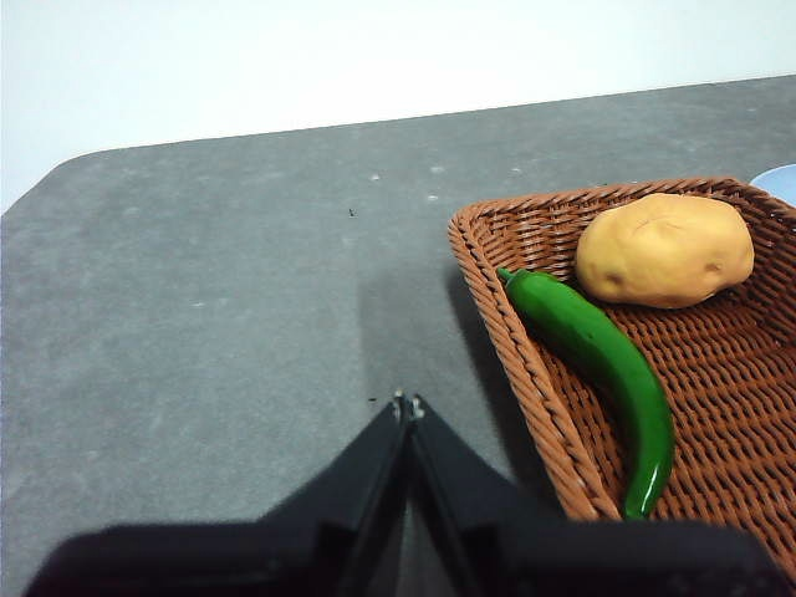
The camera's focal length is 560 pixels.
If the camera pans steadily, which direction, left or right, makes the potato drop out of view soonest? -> left
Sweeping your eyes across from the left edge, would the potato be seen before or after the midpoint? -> after
